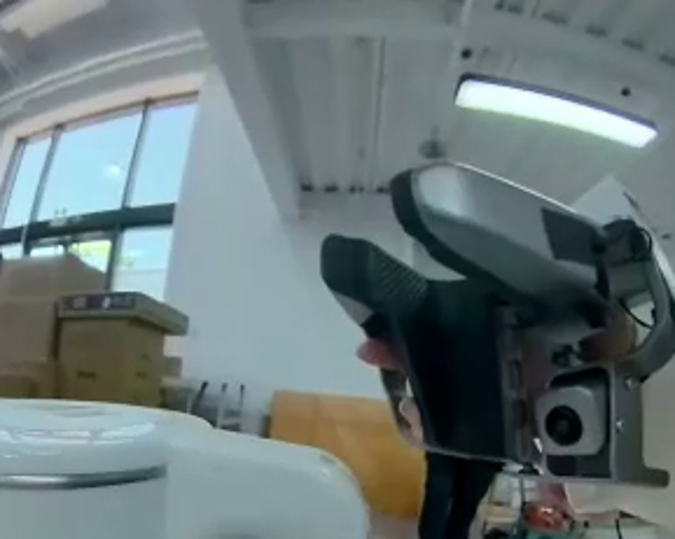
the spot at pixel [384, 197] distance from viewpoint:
366.2 cm
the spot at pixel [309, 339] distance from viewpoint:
326.4 cm
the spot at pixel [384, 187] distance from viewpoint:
351.2 cm
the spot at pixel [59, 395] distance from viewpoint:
176.4 cm
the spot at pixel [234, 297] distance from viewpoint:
336.9 cm
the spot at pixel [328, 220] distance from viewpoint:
361.5 cm
